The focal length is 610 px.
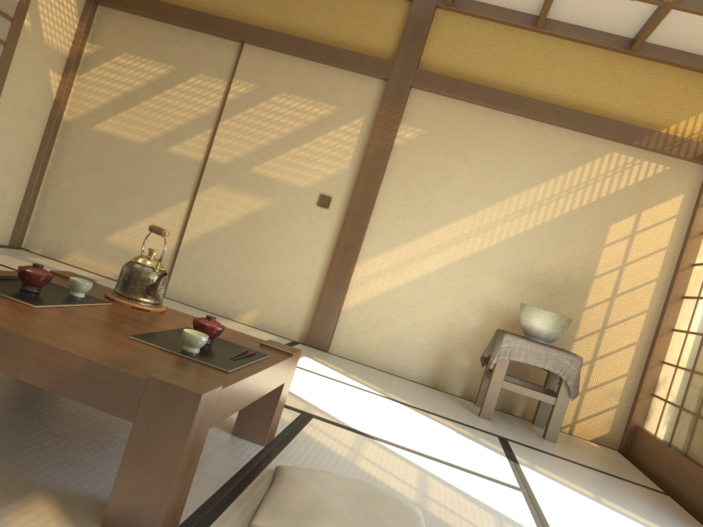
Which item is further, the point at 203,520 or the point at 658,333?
the point at 658,333

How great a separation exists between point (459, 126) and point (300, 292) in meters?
1.84

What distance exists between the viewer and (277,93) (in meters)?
5.04

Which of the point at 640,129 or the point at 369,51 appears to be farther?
the point at 369,51

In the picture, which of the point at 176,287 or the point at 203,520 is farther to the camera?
the point at 176,287

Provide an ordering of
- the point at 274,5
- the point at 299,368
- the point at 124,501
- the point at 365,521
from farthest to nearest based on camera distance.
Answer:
the point at 274,5, the point at 299,368, the point at 365,521, the point at 124,501

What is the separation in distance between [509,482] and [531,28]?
11.6 ft

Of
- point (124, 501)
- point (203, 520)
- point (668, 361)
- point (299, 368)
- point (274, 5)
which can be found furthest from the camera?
point (274, 5)

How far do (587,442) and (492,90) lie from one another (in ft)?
8.95

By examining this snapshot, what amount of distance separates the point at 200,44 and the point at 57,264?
7.19 feet

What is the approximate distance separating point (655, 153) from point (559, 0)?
1.35 metres

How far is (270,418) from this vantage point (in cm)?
218

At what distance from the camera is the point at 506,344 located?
405cm

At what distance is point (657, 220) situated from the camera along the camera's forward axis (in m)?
4.59

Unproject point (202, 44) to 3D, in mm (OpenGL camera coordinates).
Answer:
(-1264, 1860, -5178)

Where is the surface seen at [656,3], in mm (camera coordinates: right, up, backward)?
(1954, 1668, -3898)

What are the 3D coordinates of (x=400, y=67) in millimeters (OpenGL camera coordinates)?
(390, 1556, -4835)

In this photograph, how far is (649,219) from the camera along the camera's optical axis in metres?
4.60

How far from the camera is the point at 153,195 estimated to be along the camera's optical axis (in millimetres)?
5175

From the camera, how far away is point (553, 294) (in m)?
4.67

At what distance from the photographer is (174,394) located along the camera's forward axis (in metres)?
1.32

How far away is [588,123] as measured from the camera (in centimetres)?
462

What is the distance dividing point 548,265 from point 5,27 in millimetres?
4361
